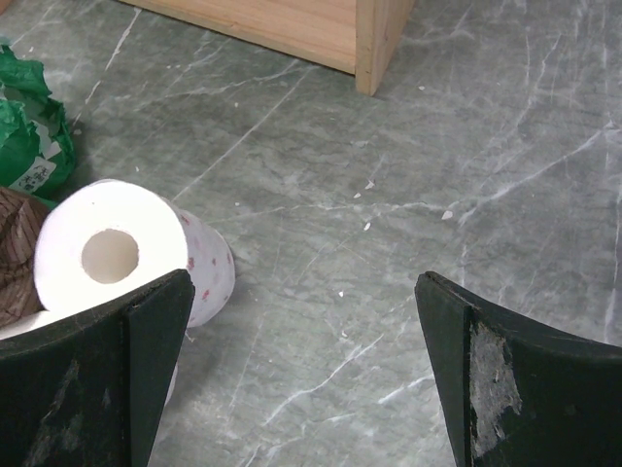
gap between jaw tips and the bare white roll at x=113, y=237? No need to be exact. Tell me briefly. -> About 18 cm from the bare white roll at x=113, y=237.
